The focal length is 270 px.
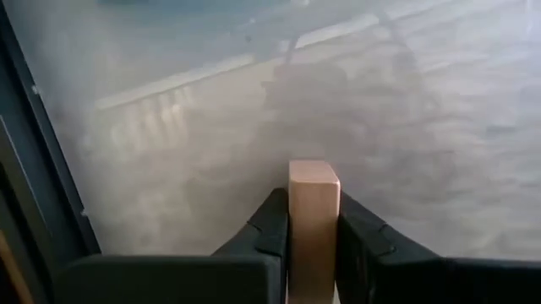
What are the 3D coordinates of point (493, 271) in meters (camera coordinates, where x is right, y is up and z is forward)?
(0.028, -0.015, 0.034)

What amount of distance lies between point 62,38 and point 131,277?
0.382 feet

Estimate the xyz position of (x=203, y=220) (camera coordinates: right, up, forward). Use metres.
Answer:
(-0.030, -0.029, 0.119)

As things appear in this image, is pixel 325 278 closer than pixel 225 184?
Yes

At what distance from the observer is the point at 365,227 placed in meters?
0.071

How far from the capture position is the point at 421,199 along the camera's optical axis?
10.8cm

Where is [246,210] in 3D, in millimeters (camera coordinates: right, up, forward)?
(-11, -24, 116)

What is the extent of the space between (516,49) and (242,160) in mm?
107

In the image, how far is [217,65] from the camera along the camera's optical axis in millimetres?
105

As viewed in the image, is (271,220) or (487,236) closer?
(271,220)

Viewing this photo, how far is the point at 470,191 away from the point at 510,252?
0.031m

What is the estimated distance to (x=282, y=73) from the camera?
0.340ft

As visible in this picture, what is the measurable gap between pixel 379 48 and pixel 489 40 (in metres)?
0.037

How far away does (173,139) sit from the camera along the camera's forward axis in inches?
4.45

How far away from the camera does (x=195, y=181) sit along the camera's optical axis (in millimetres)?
116

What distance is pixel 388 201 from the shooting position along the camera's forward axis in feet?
0.360

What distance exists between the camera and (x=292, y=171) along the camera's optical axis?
0.088 metres

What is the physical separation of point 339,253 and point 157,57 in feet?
0.318

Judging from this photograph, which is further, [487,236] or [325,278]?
[487,236]

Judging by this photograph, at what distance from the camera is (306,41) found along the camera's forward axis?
10.1 cm

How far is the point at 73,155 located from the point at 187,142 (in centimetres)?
5.3
